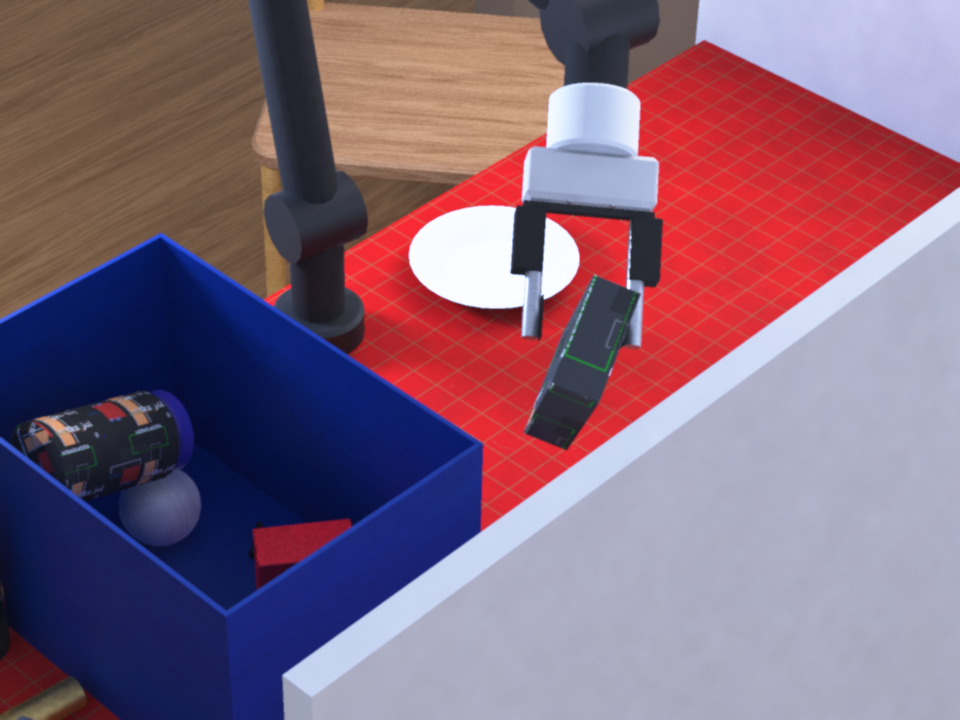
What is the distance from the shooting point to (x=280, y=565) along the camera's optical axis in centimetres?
185.8

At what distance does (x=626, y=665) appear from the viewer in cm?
132.3

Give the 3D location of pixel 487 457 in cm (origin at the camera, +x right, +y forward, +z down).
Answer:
(0.7, 208.2, 8.8)

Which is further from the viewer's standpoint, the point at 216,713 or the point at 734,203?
the point at 734,203

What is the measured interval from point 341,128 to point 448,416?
119.7 cm

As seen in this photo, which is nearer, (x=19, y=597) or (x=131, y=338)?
(x=19, y=597)

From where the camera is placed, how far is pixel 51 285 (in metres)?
3.706

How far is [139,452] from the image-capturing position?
74.02 inches

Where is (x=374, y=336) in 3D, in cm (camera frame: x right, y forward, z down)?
(-10.1, 221.3, -2.3)

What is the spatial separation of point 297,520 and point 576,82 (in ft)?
1.523

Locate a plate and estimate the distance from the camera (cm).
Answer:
[481,258], 230.5 cm

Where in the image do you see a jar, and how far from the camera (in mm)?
(110, 443), 1861 mm

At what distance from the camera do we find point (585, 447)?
6.874 feet

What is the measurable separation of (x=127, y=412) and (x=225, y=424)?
0.156 m

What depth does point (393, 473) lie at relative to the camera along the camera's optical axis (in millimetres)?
1868

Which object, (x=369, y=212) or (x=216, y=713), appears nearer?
(x=216, y=713)

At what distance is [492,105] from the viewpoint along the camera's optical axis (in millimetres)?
3302

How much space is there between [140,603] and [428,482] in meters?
0.231

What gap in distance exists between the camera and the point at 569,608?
1.237 meters
